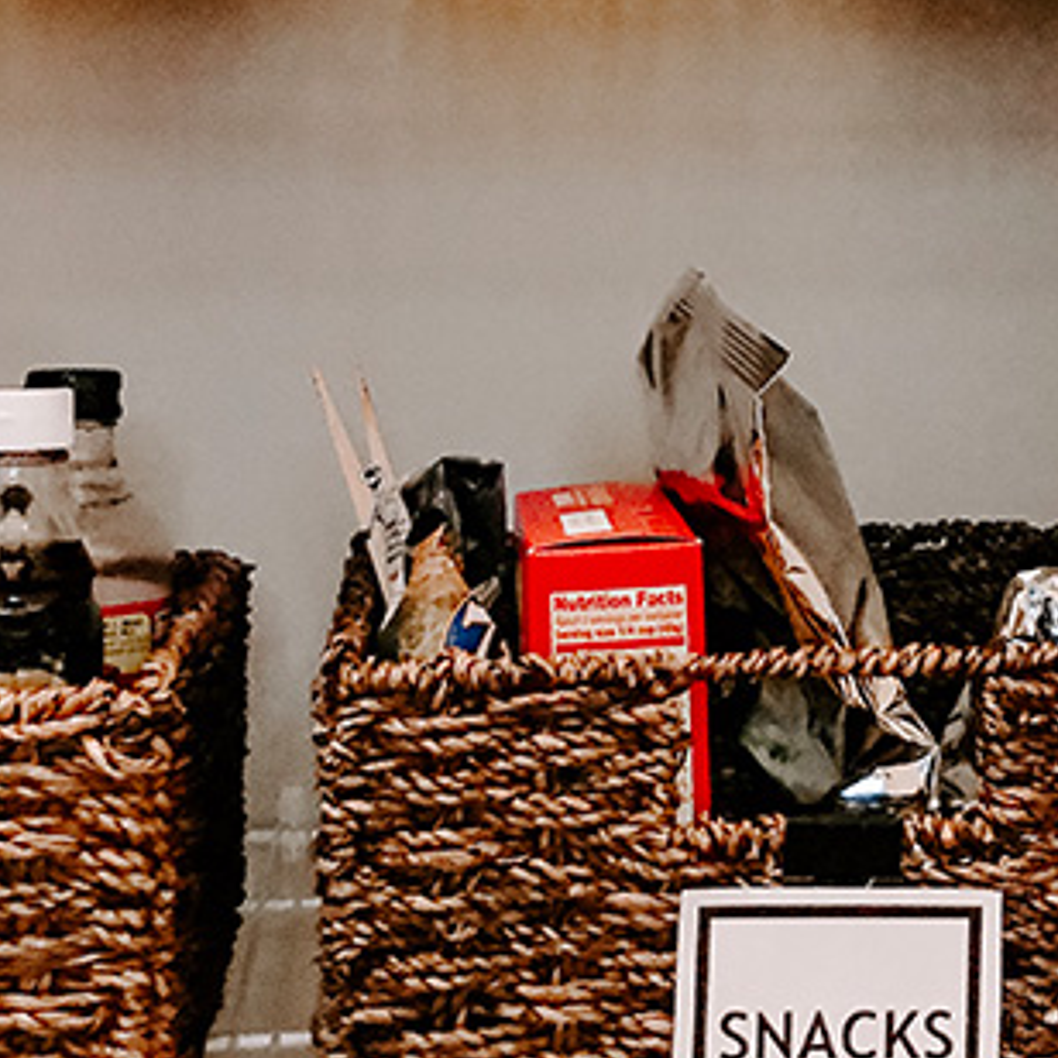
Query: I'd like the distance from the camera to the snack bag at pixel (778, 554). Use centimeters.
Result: 80.4 centimeters
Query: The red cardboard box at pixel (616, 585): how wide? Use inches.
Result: 2.2 inches
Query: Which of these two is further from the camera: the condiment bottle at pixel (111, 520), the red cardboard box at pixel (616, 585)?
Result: the condiment bottle
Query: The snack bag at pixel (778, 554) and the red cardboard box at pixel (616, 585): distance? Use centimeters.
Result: 4.9 centimeters
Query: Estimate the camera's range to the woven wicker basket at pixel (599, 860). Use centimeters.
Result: 76.3 centimeters
